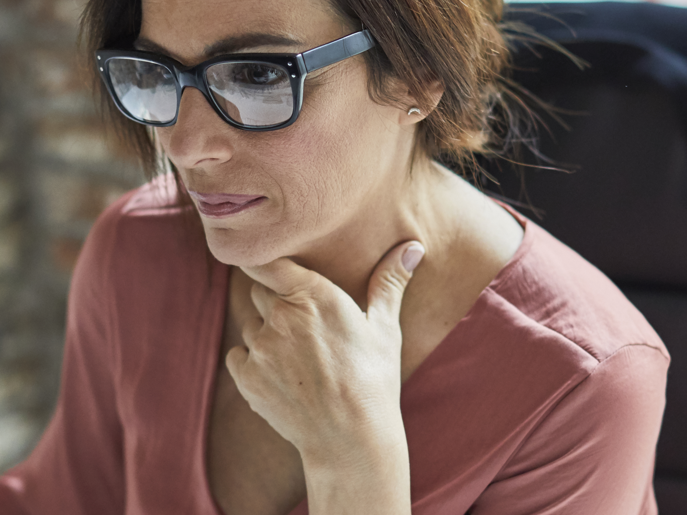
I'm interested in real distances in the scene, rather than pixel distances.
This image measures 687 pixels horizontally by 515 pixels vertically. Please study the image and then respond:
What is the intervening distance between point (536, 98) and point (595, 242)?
0.14 m

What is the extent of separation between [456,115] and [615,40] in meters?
0.23

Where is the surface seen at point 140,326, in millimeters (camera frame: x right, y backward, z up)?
(-174, -1262, -59)

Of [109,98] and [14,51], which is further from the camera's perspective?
[14,51]

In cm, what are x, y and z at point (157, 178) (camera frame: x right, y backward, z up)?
(-17, -134, 7)

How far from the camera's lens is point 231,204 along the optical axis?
112 cm

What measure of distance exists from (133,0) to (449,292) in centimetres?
34

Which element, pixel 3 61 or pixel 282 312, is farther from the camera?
pixel 3 61

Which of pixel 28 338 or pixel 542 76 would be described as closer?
pixel 542 76

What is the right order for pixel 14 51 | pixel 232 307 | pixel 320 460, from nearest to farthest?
pixel 320 460 < pixel 232 307 < pixel 14 51

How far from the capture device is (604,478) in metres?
1.08

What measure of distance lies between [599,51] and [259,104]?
0.41m

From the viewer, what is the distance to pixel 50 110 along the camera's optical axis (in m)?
2.09

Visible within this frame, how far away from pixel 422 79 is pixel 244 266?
197mm

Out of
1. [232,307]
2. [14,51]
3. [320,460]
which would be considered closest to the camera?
[320,460]

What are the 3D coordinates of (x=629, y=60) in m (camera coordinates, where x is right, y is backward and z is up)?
(0.25, -1.33, 0.17)

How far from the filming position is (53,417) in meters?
1.49

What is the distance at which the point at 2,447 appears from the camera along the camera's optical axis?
219 cm

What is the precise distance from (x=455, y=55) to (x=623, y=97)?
25cm

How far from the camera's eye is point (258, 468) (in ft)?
3.88

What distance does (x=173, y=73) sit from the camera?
3.50 ft

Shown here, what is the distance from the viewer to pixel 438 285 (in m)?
1.18

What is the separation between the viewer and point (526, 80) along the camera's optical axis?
1.35 metres
